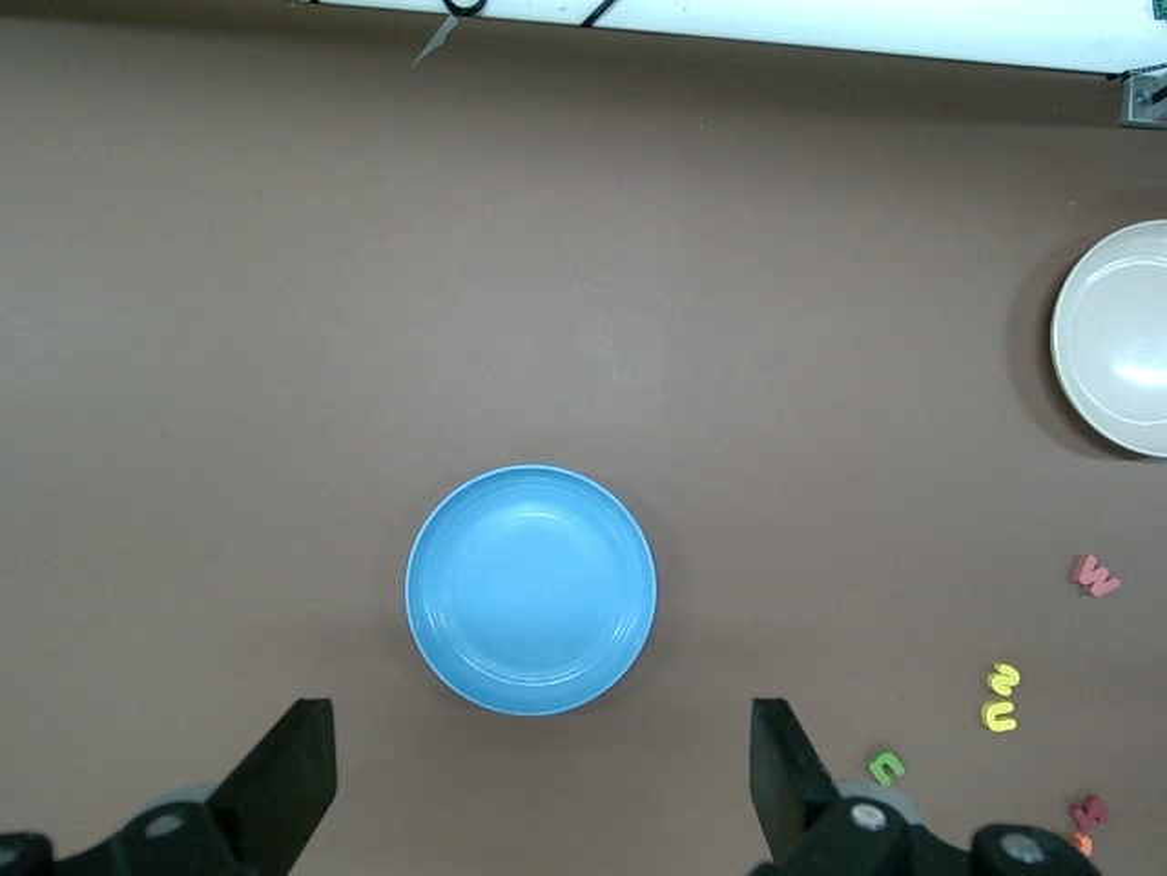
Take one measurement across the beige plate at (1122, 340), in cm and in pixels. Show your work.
Physical size ≈ 17.0 cm
Opposite edges: (1108, 236), (1108, 440)
Apparent size = 440 - 236 = 204 px
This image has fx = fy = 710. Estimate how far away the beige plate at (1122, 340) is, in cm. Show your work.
Distance = focal length * physical size / apparent size = 710 * 17.0 / 204 = 59.2 cm
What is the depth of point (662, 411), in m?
0.59
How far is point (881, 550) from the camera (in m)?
0.59
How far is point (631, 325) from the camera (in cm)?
58.8
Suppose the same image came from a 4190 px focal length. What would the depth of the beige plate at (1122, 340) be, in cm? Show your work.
Distance = focal length * physical size / apparent size = 4190 * 17.0 / 204 = 349.2 cm
